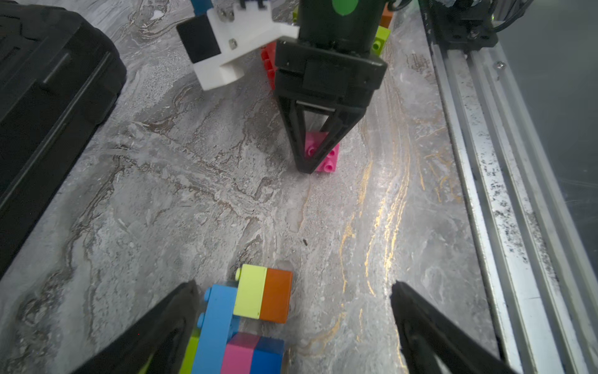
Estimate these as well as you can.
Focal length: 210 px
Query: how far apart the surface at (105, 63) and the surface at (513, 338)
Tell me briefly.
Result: Straight line: 0.446 meters.
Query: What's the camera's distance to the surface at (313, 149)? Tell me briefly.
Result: It's 0.198 meters away.
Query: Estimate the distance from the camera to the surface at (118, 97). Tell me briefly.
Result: Maybe 0.253 meters.
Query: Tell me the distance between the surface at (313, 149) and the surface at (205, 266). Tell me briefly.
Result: It's about 0.140 meters.
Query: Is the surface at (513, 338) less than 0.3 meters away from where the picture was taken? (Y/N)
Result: Y.
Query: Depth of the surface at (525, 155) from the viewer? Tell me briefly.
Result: 0.213 meters from the camera.
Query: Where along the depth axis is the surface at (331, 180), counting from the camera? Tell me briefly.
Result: The surface at (331, 180) sits about 0.214 meters away.
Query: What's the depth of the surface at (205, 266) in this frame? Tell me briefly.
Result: Roughly 0.186 meters from the viewpoint.
